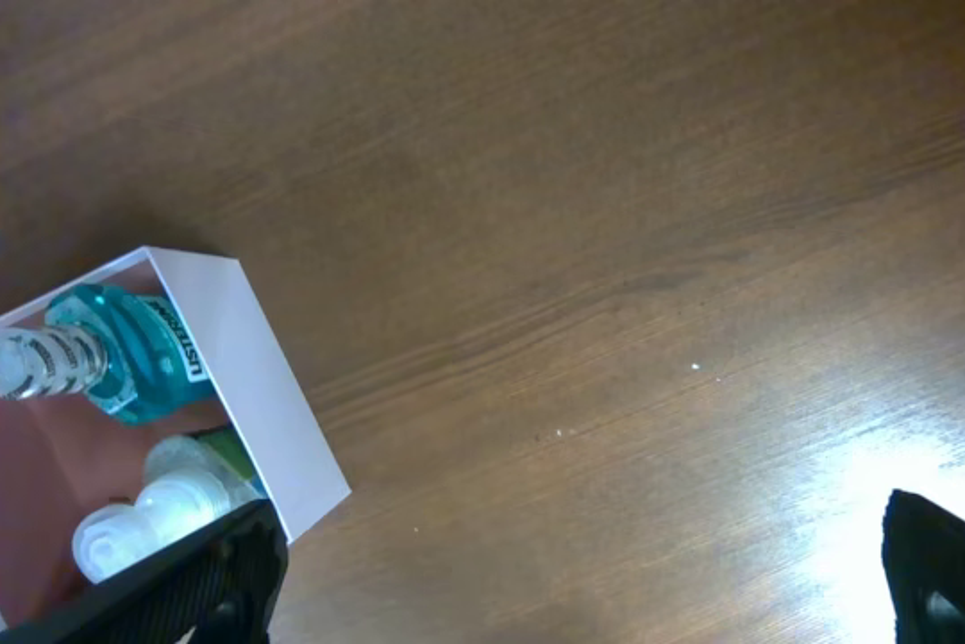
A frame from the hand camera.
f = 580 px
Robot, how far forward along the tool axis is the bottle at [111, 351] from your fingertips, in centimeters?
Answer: 18 cm
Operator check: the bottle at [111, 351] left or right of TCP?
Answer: left
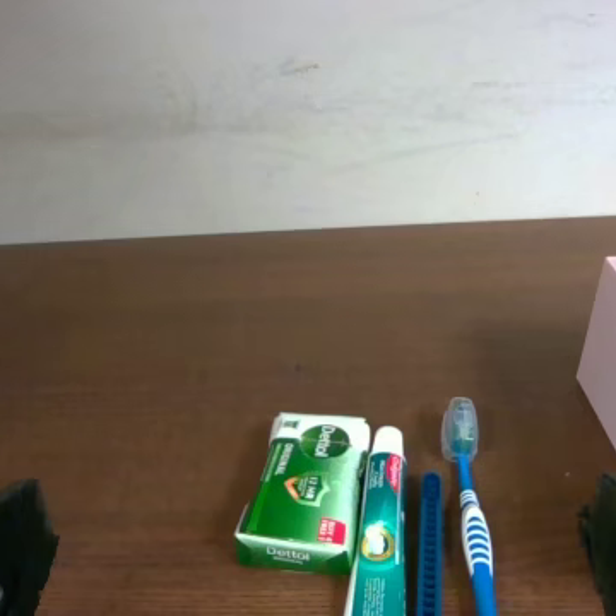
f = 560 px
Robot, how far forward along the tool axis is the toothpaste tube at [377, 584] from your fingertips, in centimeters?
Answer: 10 cm
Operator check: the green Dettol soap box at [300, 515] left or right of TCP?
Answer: left
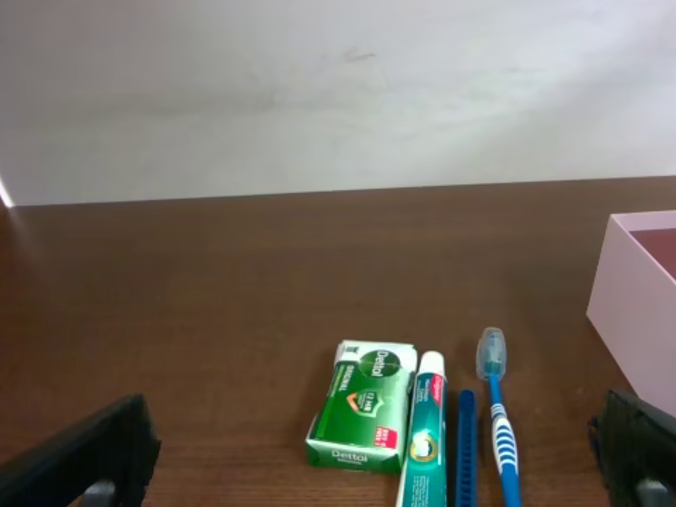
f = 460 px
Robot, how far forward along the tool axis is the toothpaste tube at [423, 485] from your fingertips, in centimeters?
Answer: 10 cm
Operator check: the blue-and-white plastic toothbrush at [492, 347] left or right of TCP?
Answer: right
